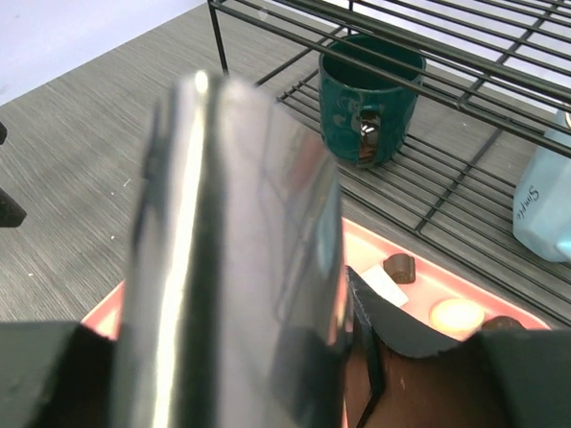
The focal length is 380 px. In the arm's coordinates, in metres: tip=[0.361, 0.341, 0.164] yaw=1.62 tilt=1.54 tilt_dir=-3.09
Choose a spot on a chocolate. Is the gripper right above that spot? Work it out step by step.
Chocolate: at (398, 266)
Going straight down, the gripper lands at: (306, 380)
Gap right in the image ≈ 0.071 m
Gap up in the image ≈ 0.078 m
Image right, in the arm's axes = (cos(yaw), sin(yaw)) = (cos(1.62), sin(1.62)) = (-0.049, 0.999)
Image up, in the arm's axes = (-sin(yaw), cos(yaw)) = (-0.999, -0.049)
Move = gap right · image right + gap up · image up = 0.071 · (-0.049, 0.999) + 0.078 · (-0.999, -0.049) = (-0.081, 0.067) m
New position = tip + move = (0.361, 0.341) + (-0.081, 0.067) = (0.280, 0.408) m
Distance to move = √((-0.081)² + 0.067²) = 0.105 m
Lined up (within 0.02 m)? 0.105 ≥ 0.02, so no
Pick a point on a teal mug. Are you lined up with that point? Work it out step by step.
Teal mug: at (367, 109)
Going straight down, the gripper lands at: (306, 380)
Gap right in the image ≈ 0.052 m
Gap up in the image ≈ 0.179 m
Image right, in the arm's axes = (cos(yaw), sin(yaw)) = (cos(1.62), sin(1.62)) = (-0.049, 0.999)
Image up, in the arm's axes = (-sin(yaw), cos(yaw)) = (-0.999, -0.049)
Move = gap right · image right + gap up · image up = 0.052 · (-0.049, 0.999) + 0.179 · (-0.999, -0.049) = (-0.181, 0.043) m
New position = tip + move = (0.361, 0.341) + (-0.181, 0.043) = (0.180, 0.384) m
Distance to move = √((-0.181)² + 0.043²) = 0.186 m
Lined up (within 0.02 m)? 0.186 ≥ 0.02, so no
